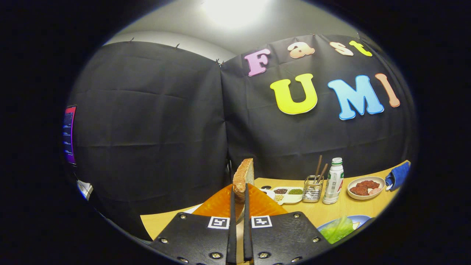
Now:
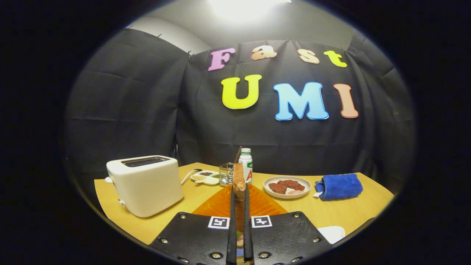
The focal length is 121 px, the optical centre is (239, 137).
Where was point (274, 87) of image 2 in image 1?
[328, 84]
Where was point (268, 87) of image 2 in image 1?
[321, 85]
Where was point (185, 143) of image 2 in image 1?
[241, 159]
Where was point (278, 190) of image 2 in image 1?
[362, 193]
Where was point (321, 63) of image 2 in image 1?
[355, 55]
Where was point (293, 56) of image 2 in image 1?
[329, 50]
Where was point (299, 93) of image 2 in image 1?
[354, 88]
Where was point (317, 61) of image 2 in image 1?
[351, 52]
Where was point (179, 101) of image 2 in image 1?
[225, 113]
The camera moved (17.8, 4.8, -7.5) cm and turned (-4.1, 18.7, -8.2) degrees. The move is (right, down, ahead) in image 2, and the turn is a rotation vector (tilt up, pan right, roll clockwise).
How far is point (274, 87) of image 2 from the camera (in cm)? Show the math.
Same point in image 1: (328, 84)
Lens distortion: too large to triangulate
Depth by eye ~ 74.8 cm
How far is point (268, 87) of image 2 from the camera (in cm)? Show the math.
Same point in image 1: (321, 85)
Lens distortion: too large to triangulate
Depth by eye ~ 76.9 cm
